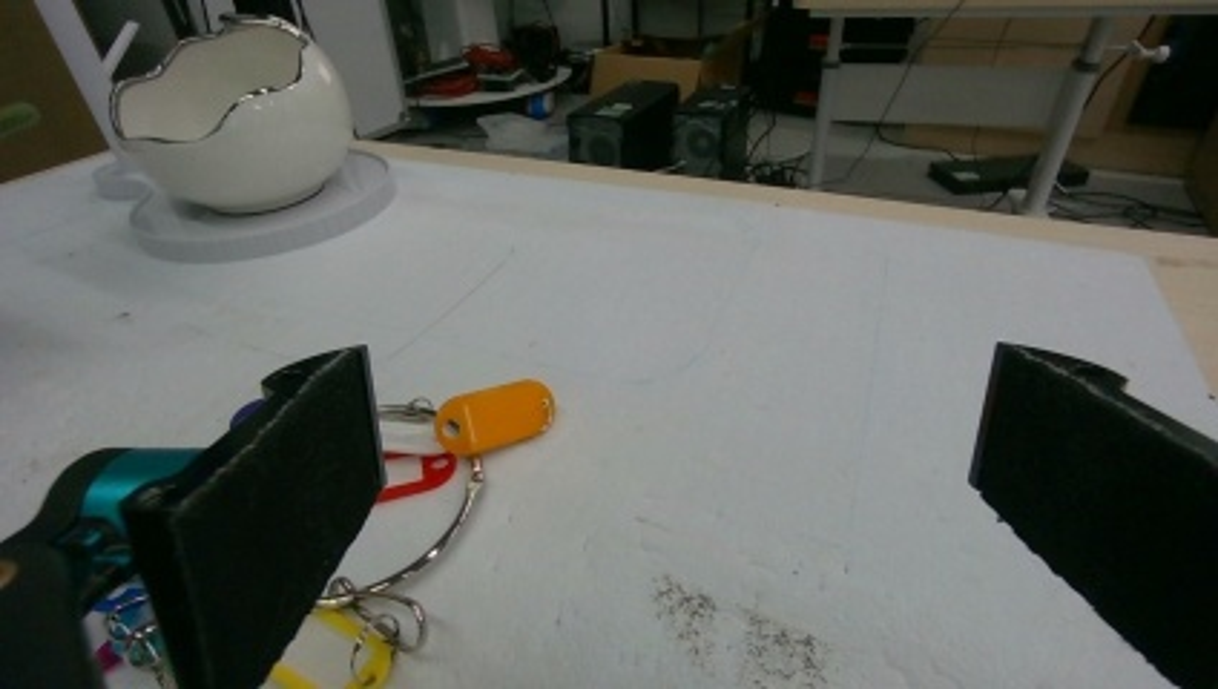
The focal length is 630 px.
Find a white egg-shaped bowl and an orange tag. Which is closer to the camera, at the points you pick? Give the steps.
White egg-shaped bowl: pixel (234, 127), depth ≈ 34.6 cm
Orange tag: pixel (492, 417), depth ≈ 22.7 cm
Depths: 22.7 < 34.6
Answer: orange tag
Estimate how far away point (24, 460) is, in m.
0.242
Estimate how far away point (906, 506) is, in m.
0.205
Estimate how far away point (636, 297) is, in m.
0.321
